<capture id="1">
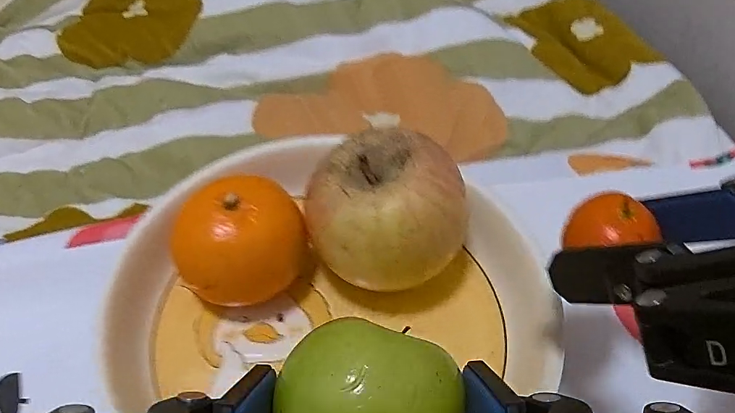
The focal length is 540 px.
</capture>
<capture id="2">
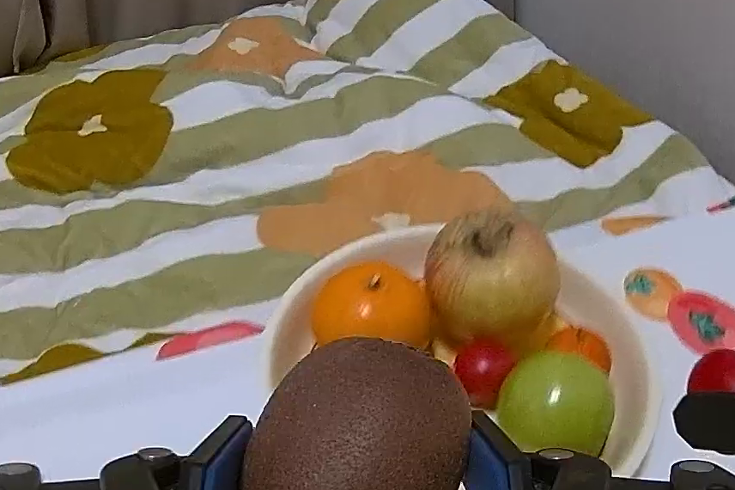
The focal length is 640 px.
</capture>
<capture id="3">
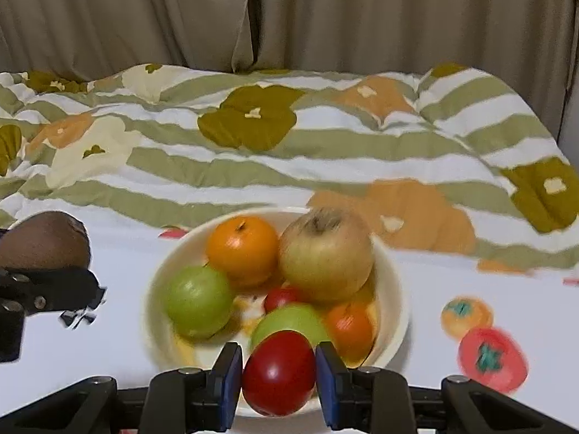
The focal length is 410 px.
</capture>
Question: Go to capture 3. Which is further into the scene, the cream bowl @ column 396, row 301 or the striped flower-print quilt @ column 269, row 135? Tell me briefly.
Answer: The striped flower-print quilt, I'd say.

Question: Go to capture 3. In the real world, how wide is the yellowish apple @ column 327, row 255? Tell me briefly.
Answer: Maybe 2.7 inches.

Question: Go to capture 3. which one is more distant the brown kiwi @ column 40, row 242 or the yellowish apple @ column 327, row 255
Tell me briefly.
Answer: The yellowish apple is deeper.

